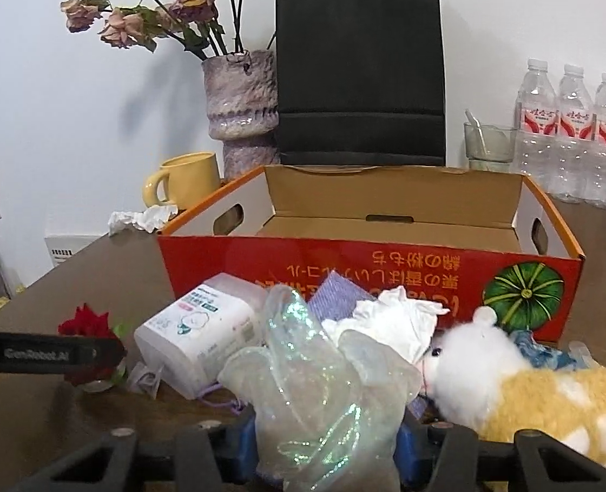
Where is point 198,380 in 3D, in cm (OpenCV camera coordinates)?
(-6.6, 8.2, 23.7)

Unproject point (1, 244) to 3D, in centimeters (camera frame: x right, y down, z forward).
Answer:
(-130.4, -7.0, 139.2)

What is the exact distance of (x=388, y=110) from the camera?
56.0 cm

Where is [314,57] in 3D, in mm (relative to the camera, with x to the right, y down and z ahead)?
(13, -293, 572)

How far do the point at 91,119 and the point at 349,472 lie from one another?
109.0 centimetres

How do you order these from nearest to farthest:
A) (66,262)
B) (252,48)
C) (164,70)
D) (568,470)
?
(568,470)
(66,262)
(252,48)
(164,70)

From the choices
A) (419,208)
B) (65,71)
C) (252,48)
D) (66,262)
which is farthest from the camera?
(65,71)

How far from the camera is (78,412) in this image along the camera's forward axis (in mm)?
240

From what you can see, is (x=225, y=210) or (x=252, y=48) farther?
(x=252, y=48)

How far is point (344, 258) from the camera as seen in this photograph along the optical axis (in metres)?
0.279

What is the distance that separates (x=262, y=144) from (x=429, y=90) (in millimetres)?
298

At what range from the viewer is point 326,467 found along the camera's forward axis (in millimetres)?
106

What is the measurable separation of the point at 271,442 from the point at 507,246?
386 mm

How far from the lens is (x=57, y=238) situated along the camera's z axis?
3.892 feet

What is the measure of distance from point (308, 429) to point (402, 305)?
128 mm

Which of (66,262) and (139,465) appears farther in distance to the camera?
(66,262)

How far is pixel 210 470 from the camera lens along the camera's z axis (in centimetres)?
6.8

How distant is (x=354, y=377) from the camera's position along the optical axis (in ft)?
0.394

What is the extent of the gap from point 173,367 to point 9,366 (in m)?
0.114

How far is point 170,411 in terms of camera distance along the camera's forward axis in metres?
0.236

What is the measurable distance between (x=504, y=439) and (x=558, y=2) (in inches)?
26.70

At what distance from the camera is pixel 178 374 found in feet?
0.789
